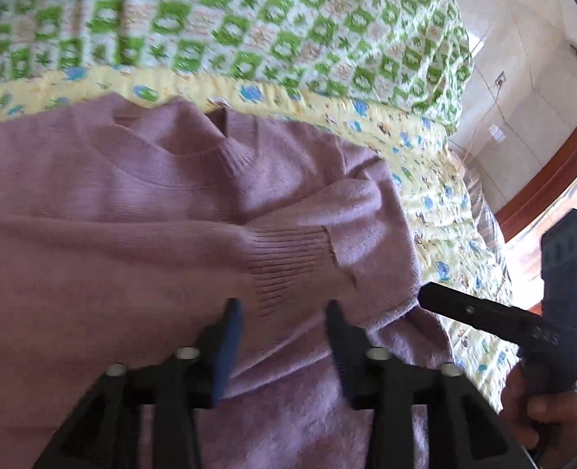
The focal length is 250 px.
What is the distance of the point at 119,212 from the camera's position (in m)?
0.144

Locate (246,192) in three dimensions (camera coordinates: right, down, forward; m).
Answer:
(-0.032, -0.033, 0.191)

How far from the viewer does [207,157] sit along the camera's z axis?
0.190 meters

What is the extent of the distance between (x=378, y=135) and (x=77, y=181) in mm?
441

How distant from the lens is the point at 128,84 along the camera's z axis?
20.3 cm

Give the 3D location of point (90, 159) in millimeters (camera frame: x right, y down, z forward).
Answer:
(-151, -58, 142)

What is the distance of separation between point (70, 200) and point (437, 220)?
1.594ft

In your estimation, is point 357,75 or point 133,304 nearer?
point 133,304

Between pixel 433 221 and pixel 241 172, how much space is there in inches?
13.19

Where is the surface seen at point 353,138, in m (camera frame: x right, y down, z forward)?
(0.098, -0.144, 0.352)

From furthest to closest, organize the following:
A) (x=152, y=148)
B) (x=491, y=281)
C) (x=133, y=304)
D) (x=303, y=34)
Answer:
(x=491, y=281)
(x=303, y=34)
(x=152, y=148)
(x=133, y=304)

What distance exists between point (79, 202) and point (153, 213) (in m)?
0.058

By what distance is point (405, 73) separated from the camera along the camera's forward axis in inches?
15.34

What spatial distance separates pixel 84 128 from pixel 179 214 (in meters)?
0.120

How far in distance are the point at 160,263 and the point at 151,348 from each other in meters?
0.051

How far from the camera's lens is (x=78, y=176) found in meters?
0.133

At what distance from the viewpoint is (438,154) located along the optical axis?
0.514 meters

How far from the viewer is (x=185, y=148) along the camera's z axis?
191 mm

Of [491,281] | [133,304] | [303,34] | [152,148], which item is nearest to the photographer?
[133,304]

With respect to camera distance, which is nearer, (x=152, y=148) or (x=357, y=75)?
(x=152, y=148)

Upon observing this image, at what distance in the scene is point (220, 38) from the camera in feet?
0.830

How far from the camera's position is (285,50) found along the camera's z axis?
303mm

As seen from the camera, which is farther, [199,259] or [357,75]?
[357,75]
